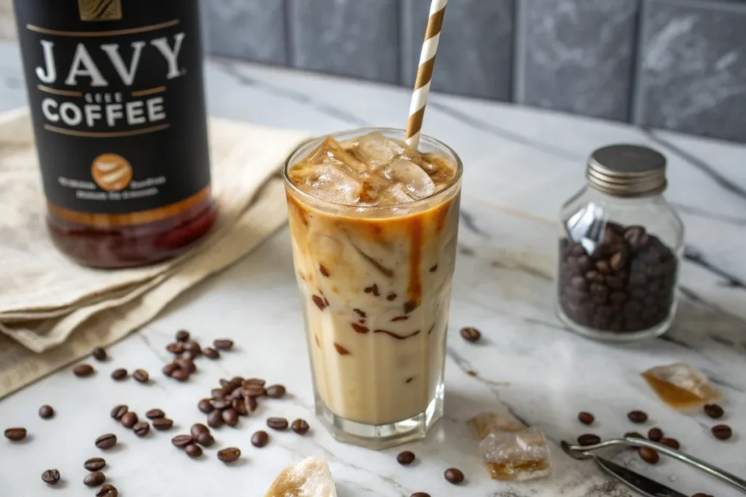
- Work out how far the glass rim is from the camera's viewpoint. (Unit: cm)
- 67.8 cm
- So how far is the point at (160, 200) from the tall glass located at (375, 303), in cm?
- 20.2 cm
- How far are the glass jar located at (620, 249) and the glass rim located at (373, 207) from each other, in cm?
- 17.9 cm
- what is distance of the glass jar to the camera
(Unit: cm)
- 79.4 cm
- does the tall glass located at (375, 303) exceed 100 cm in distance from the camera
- no
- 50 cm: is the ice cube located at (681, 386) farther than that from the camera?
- yes
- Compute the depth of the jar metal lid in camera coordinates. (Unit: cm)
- 78.1 cm
